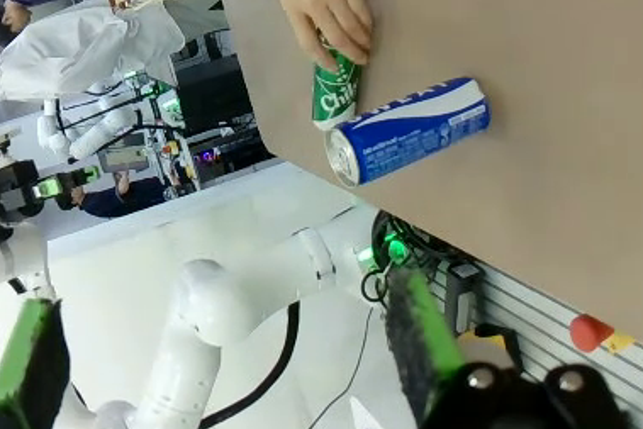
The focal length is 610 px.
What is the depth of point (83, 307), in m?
1.79
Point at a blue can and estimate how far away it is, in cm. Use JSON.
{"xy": [406, 131], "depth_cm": 46.0}
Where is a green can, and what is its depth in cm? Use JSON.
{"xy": [333, 89], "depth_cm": 67.0}
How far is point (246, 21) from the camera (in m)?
1.05
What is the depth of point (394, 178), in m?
0.69
